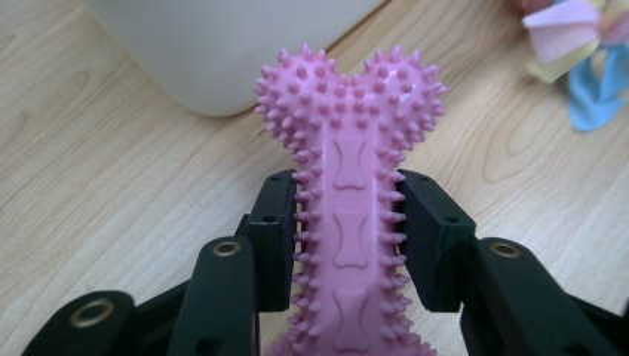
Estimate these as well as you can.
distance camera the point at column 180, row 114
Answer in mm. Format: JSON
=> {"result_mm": 189}
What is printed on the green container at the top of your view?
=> The container is white, not green
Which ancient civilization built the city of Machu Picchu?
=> Machu Picchu was built by the Inca in the 15th century.
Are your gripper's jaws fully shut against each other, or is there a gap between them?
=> There's a gap between them
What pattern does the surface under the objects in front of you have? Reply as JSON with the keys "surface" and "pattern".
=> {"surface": "light tabletop or floor", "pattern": "wood grain"}
